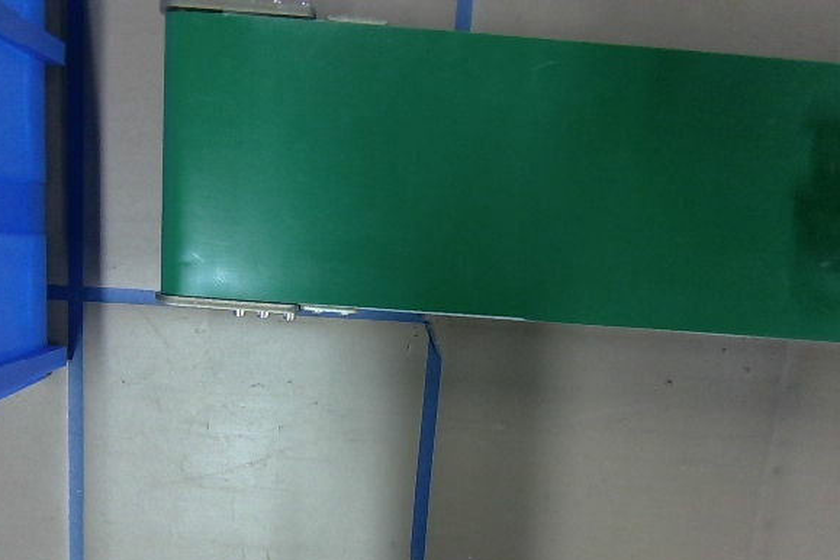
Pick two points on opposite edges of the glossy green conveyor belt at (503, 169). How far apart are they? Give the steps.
Actual size ~ 14.9 cm
Edge pixels: (493, 315), (513, 38)
Size in pixels = sqrt((513 - 493)**2 + (315 - 38)**2) = 278 px
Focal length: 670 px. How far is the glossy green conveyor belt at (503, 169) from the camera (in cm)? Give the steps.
Depth = focal length * actual size / size in pixels = 670 * 14.9 / 278 = 35.9 cm
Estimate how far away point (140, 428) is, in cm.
46.2
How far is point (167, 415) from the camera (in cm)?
46.1
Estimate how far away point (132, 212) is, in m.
0.44
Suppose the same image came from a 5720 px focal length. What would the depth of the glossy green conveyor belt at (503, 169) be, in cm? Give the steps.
Depth = focal length * actual size / size in pixels = 5720 * 14.9 / 278 = 306.6 cm
